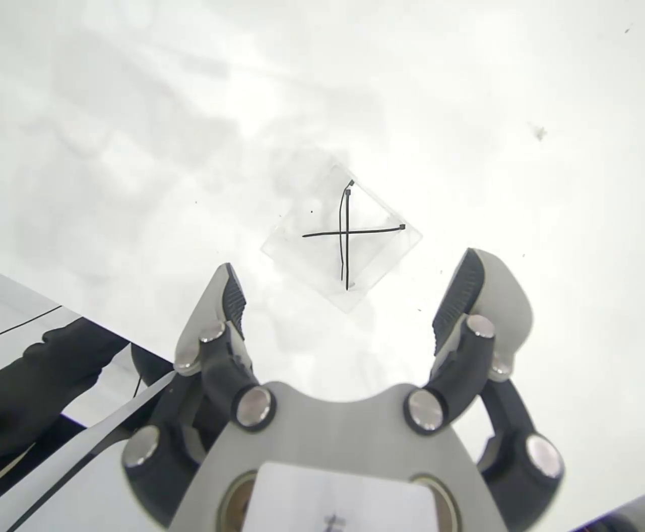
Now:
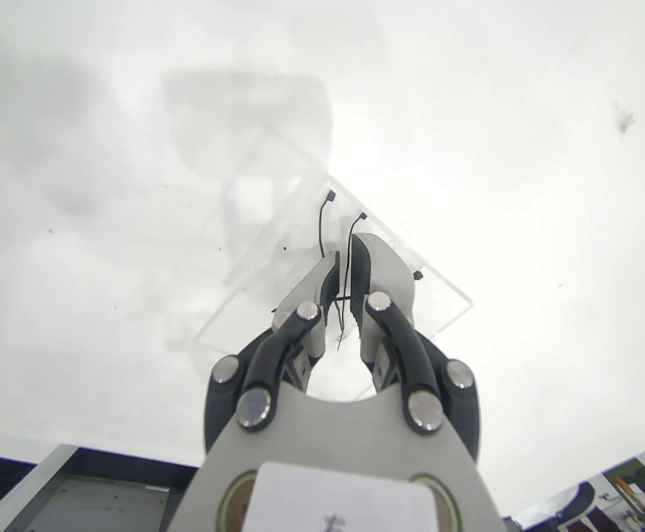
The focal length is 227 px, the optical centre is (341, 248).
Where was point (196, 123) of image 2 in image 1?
[276, 144]
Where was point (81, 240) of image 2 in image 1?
[210, 207]
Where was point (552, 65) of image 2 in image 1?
[476, 103]
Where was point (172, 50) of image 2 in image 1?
[270, 111]
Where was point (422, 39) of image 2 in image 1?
[394, 97]
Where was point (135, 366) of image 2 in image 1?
hidden
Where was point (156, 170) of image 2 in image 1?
[253, 169]
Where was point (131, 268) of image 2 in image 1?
[230, 225]
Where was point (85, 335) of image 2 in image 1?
[197, 269]
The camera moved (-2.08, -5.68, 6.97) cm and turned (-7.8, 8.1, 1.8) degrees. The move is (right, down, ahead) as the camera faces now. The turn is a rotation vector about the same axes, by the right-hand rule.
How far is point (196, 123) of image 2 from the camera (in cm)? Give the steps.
In image 1: (276, 144)
Lens distortion: small
With the camera's turn undone = (276, 144) rotated by (7.8, -8.1, -1.8) degrees = (228, 99)
Parallax in x = 228 - 196 = 32 px
Pixels from centre = 228 - 341 = -113 px
Depth = (focal length * move right - pixels from centre * move ahead) / parallax = (227 * (-2.08) - (-113) * 6.97) / 32 = (-472.16 - (-787.61)) / 32 = 315.45 / 32 = 9.9 cm
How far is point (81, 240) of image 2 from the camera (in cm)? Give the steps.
In image 1: (210, 207)
Lens distortion: small
With the camera's turn undone = (210, 207) rotated by (7.8, -8.1, -1.8) degrees = (155, 173)
Parallax in x = 155 - 81 = 74 px
Pixels from centre = 155 - 341 = -186 px
Depth = (focal length * move right - pixels from centre * move ahead) / parallax = (227 * (-2.08) - (-186) * 6.97) / 74 = (-472.16 - (-1296.42)) / 74 = 824.26 / 74 = 11.1 cm
